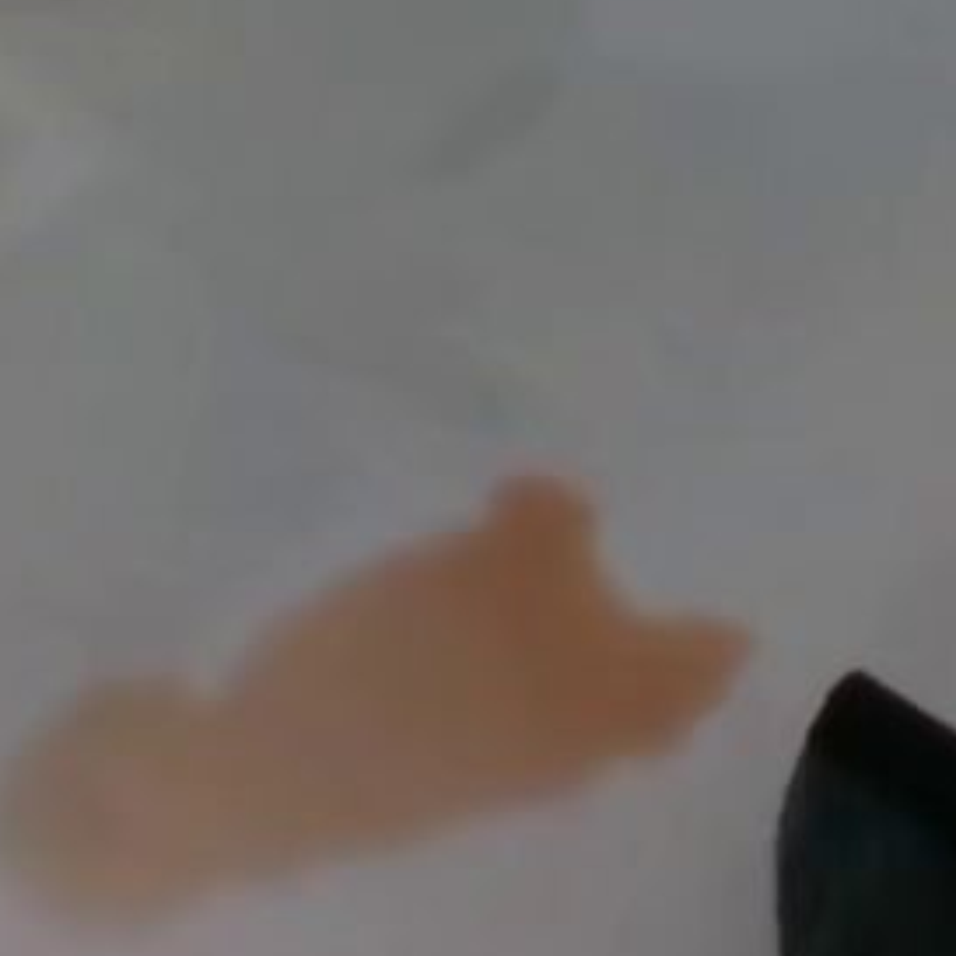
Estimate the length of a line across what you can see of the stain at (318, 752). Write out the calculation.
Actual size: about 8.0 cm
Opposite edges: (33, 895), (625, 599)
Size in the image = sqrt((625 - 33)^2 + (895 - 599)^2) = 662 px
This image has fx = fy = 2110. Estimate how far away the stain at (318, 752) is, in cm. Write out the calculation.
Depth = focal length * actual size / size in the image = 2110 * 8.0 / 662 = 25.5 cm
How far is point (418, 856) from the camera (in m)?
0.25
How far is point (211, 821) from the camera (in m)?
0.26
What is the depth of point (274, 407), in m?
0.29
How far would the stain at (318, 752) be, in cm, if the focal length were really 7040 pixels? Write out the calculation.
Depth = focal length * actual size / size in the image = 7040 * 8.0 / 662 = 85.1 cm
